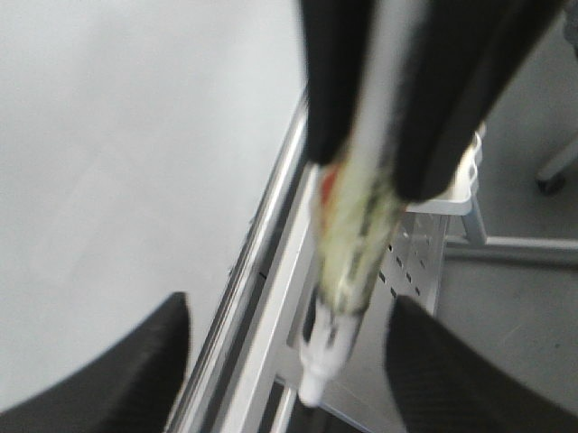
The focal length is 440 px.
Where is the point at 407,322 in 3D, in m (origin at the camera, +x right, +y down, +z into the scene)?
(0.026, 0.027, 0.097)

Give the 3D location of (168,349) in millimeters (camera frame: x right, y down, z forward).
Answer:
(-25, 32, 94)

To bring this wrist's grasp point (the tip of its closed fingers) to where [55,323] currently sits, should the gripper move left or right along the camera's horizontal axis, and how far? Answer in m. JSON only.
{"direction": "left", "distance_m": 0.088}

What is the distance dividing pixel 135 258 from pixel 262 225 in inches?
3.70

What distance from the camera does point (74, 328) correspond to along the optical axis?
17.6 cm

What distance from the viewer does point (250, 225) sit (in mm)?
272

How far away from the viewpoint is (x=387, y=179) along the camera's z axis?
0.306ft

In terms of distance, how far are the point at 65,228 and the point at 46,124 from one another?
0.040 meters

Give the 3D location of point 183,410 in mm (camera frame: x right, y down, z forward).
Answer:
(-54, 109, 230)

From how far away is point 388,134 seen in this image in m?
0.089

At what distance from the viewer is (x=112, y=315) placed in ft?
0.625

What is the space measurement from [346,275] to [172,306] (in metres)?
0.041

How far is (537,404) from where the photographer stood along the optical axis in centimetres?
6.9

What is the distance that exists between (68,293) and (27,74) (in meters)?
0.083

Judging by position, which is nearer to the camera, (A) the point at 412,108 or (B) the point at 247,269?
(A) the point at 412,108

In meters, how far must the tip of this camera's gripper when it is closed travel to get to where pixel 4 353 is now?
0.107

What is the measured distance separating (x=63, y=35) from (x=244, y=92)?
0.112 metres

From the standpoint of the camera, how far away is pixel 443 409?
80 mm

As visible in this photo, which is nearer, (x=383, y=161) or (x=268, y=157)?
(x=383, y=161)

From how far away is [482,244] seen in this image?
1.011 m

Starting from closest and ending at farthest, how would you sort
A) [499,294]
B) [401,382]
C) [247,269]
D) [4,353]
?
[401,382] → [4,353] → [247,269] → [499,294]

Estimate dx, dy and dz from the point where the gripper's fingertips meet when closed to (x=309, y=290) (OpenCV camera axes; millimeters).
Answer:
(16, 38, 228)

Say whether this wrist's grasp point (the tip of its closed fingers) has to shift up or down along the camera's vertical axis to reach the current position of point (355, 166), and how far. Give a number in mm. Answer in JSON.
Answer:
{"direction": "up", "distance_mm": 40}

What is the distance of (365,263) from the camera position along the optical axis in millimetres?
104

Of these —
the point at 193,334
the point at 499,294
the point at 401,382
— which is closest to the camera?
the point at 401,382

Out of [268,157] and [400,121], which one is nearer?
[400,121]

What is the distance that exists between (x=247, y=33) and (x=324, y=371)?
0.699ft
